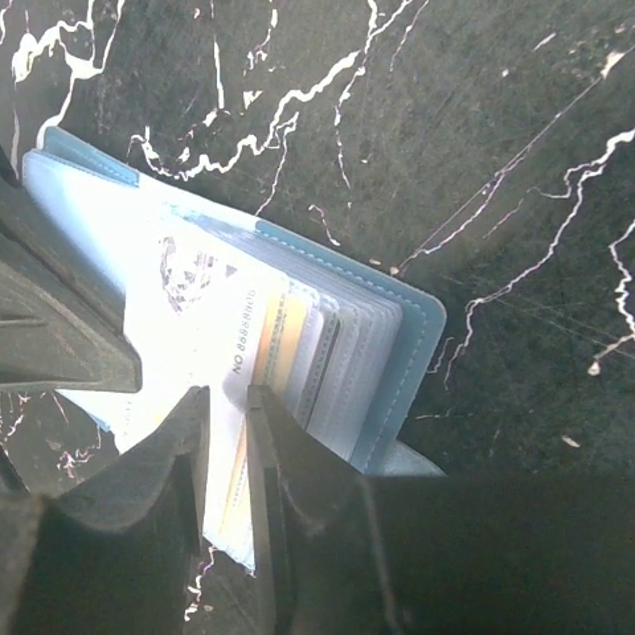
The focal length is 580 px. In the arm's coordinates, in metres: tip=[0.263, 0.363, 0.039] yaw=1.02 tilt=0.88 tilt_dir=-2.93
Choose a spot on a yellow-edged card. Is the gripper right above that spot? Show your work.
Yellow-edged card: pixel (277, 338)
Going straight down, the gripper lands at: (289, 367)
Gap right in the image ≈ 0.009 m (measured in the arm's xy plane; from this camera angle, the point appears left of the landing spot)
Gap up in the image ≈ 0.015 m
Image right, in the arm's axes = (cos(yaw), sin(yaw)) = (cos(1.02), sin(1.02)) = (0.523, 0.852)
Image up, in the arm's axes = (-sin(yaw), cos(yaw)) = (-0.852, 0.523)
Move = gap right × image right + gap up × image up = 0.009 × (0.523, 0.852) + 0.015 × (-0.852, 0.523) = (-0.008, 0.016) m
New position = tip + move = (0.263, 0.363) + (-0.008, 0.016) = (0.255, 0.379) m
Distance to move = √((-0.008)² + 0.016²) = 0.018 m
Lined up (within 0.02 m)? 0.018 < 0.02, so yes
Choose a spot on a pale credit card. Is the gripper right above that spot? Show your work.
Pale credit card: pixel (204, 303)
Going straight down, the gripper lands at: (289, 367)
Gap right in the image ≈ -0.016 m
Gap up in the image ≈ 0.021 m
Image right, in the arm's axes = (cos(yaw), sin(yaw)) = (cos(1.02), sin(1.02)) = (0.523, 0.852)
Image up, in the arm's axes = (-sin(yaw), cos(yaw)) = (-0.852, 0.523)
Move = gap right × image right + gap up × image up = -0.016 × (0.523, 0.852) + 0.021 × (-0.852, 0.523) = (-0.026, -0.003) m
New position = tip + move = (0.263, 0.363) + (-0.026, -0.003) = (0.237, 0.360) m
Distance to move = √((-0.026)² + (-0.003)²) = 0.026 m
Lined up (within 0.02 m)? 0.026 ≥ 0.02, so no
